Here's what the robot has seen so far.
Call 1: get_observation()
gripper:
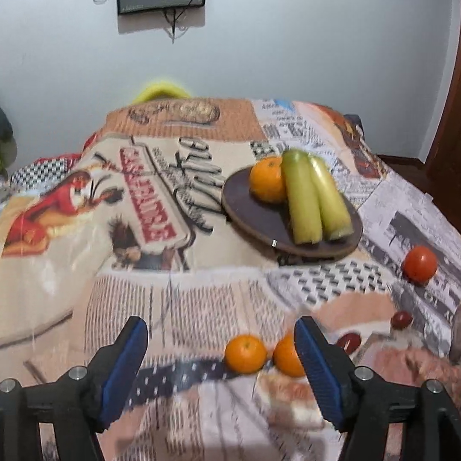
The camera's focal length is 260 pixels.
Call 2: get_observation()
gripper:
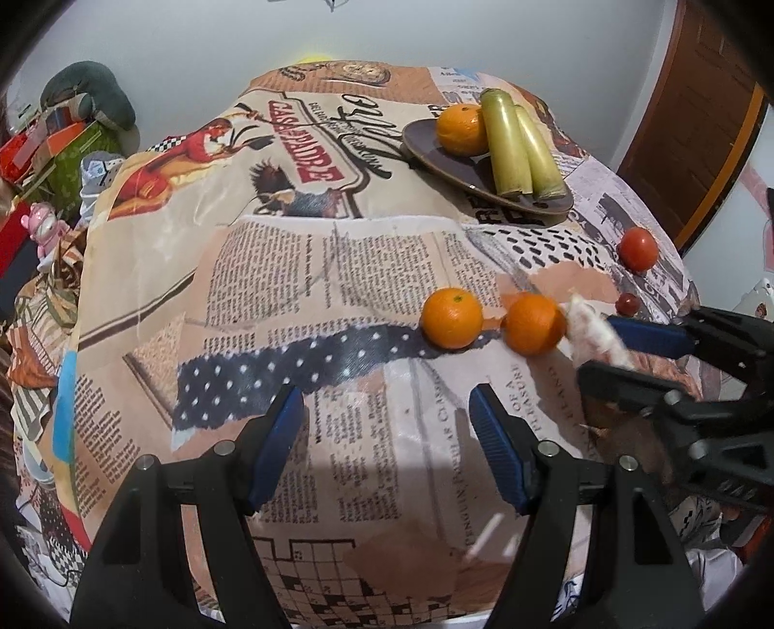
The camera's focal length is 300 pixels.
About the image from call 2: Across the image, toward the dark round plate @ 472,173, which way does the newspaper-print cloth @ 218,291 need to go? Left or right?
right
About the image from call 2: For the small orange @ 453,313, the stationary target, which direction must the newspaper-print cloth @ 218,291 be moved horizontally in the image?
right
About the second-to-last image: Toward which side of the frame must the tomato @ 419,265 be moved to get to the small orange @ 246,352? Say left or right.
left
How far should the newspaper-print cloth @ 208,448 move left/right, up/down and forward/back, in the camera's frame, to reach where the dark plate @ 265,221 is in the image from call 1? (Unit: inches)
right: 2.5 inches, up: 7.1 inches and forward: 6.5 inches
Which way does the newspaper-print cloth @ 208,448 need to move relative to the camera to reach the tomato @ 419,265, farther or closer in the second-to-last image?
farther
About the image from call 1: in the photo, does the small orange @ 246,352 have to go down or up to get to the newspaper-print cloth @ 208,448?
down
